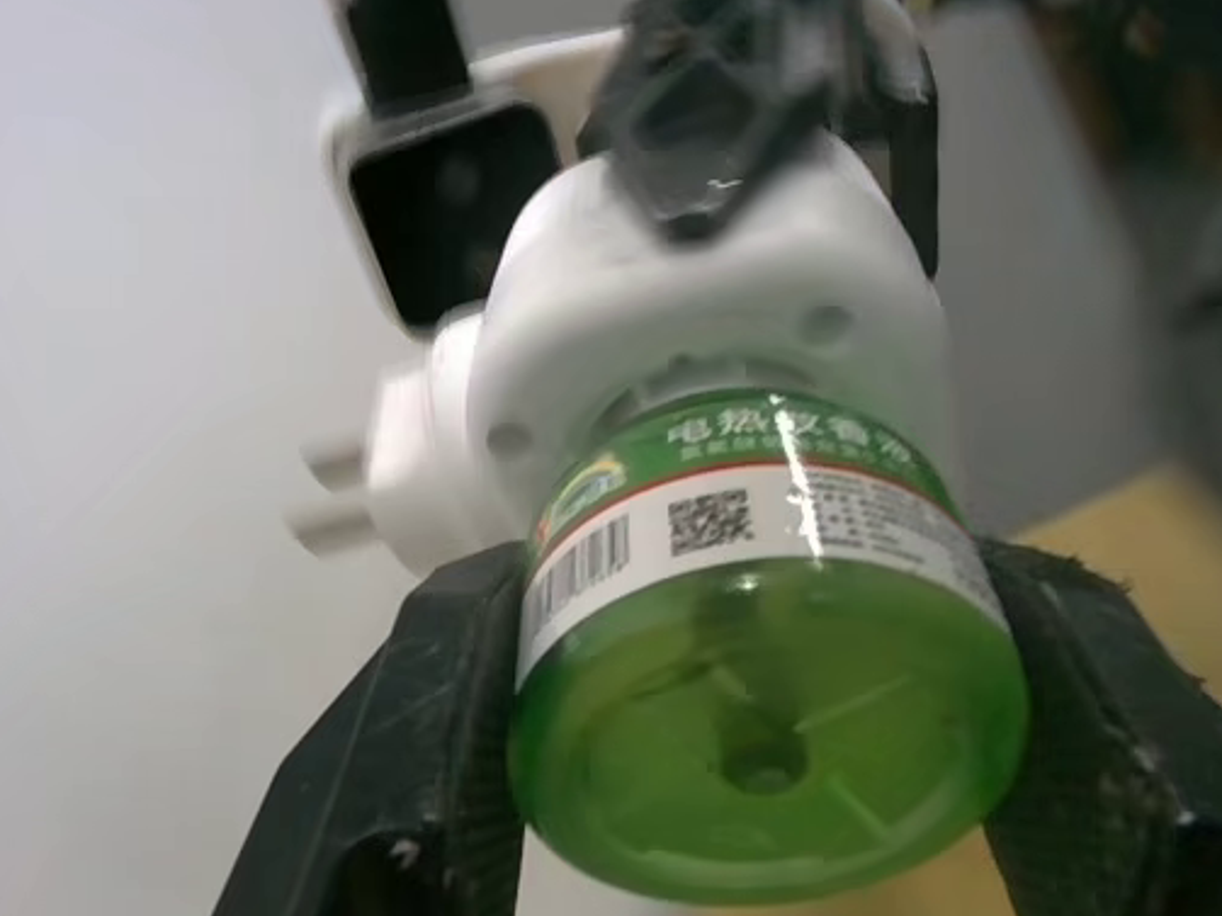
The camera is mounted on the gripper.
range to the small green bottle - 7.2 centimetres.
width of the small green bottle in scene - 3.7 centimetres.
